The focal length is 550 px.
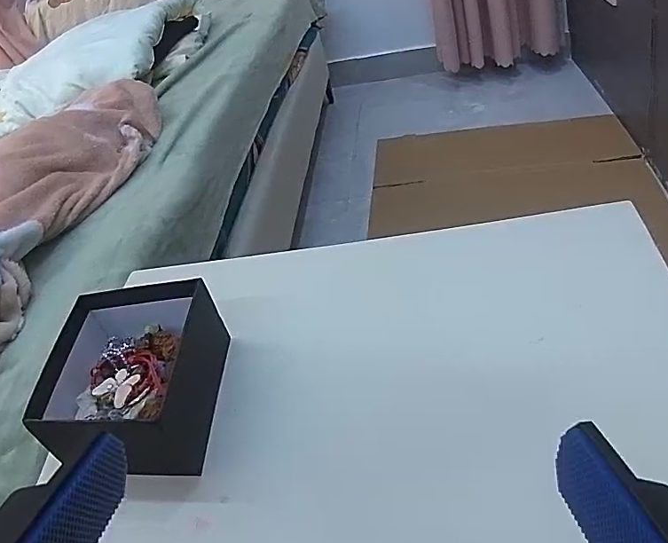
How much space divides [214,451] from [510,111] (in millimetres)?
1429

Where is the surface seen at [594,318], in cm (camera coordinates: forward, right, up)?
(32.5, 16.8, -3.1)

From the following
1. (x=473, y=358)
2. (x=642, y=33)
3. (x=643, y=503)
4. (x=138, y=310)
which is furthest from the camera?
(x=642, y=33)

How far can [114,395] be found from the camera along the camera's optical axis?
33.1 cm

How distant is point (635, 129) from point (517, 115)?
0.361m

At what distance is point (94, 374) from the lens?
35.4 cm

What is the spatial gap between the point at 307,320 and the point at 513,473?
0.186m

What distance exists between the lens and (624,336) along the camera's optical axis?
306 millimetres

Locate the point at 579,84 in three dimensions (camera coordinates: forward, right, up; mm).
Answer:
(1527, 772, 588)

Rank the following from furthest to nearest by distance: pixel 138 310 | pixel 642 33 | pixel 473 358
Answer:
1. pixel 642 33
2. pixel 138 310
3. pixel 473 358

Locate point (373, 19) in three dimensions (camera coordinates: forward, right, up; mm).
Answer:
(1722, 131, 859)

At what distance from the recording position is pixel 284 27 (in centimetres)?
121.0

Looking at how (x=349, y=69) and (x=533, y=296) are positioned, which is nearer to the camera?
(x=533, y=296)

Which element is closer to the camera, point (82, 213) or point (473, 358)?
point (473, 358)

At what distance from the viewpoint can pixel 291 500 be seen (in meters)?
0.287

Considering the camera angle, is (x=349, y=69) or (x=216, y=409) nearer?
(x=216, y=409)

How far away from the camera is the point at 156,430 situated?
281 mm

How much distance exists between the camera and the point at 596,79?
1453mm

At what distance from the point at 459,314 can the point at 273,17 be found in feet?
3.468

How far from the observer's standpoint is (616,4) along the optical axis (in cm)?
112.1

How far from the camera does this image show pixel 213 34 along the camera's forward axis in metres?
1.154

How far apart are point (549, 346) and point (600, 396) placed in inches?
1.93

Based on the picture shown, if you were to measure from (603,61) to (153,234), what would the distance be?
4.432 feet
